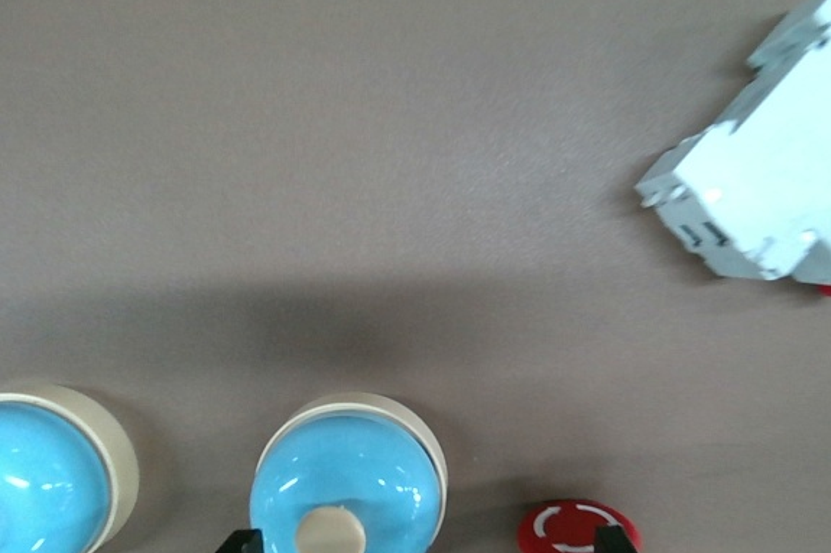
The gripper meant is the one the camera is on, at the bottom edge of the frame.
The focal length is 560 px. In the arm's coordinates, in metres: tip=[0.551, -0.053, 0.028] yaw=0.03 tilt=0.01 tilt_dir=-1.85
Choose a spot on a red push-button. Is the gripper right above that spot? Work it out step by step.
Red push-button: at (578, 543)
Going straight down, the gripper lands at: (429, 533)
Gap right in the image ≈ 0.045 m
Gap up in the image ≈ -0.006 m
Image right, in the arm's axes = (cos(yaw), sin(yaw)) = (cos(0.03), sin(0.03)) = (1.000, 0.030)
Image up, in the arm's axes = (-sin(yaw), cos(yaw)) = (-0.030, 1.000)
Move = gap right * image right + gap up * image up = 0.045 * (1.000, 0.030) + (-0.006) * (-0.030, 1.000) = (0.045, -0.005) m
Goal = tip + move = (0.551, -0.053) + (0.045, -0.005) = (0.596, -0.058) m
Distance to move = sqrt(0.045^2 + (-0.005)^2) = 0.045 m
Lined up (within 0.02 m)? 0.045 >= 0.02, so no
